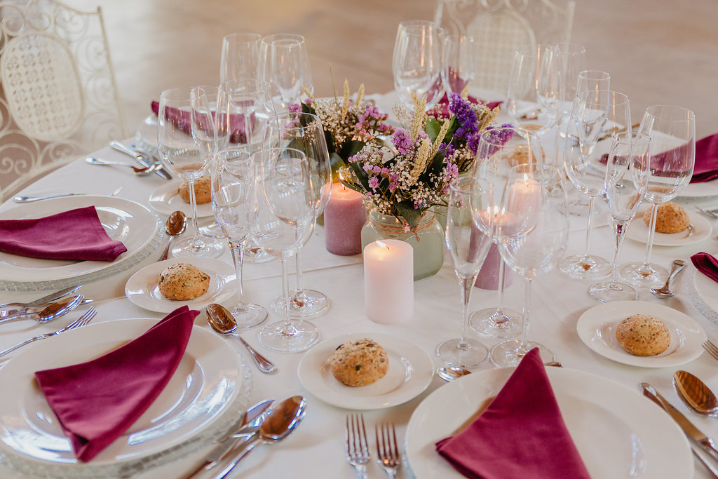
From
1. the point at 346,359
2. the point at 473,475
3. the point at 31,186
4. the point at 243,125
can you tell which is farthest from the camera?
the point at 31,186

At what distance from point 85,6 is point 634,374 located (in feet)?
20.6

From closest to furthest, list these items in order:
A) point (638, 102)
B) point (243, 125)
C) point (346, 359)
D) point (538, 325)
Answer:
point (346, 359) → point (538, 325) → point (243, 125) → point (638, 102)

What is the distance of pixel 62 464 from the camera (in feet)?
2.60

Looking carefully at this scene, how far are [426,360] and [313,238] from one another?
557 mm

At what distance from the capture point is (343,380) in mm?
951

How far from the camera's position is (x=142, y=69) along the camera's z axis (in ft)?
17.2

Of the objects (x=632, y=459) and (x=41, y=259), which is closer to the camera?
(x=632, y=459)

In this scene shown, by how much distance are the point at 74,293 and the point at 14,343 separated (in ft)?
0.57

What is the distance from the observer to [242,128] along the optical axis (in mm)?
1422

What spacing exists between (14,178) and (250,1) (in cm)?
312

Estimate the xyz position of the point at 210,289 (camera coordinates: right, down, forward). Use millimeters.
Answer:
(-289, 98, 1240)

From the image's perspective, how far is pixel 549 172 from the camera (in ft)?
3.04

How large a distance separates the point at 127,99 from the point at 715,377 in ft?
15.2

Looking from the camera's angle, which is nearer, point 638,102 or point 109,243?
point 109,243

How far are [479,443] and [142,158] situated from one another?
1350mm

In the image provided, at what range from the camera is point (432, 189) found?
3.93 feet

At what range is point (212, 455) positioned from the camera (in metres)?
0.84

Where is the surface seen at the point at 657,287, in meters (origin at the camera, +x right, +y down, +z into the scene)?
(0.58, 0.09, 1.25)

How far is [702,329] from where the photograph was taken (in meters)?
1.10

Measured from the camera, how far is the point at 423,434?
83 cm

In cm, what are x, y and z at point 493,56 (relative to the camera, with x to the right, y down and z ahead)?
(58, -79, 276)
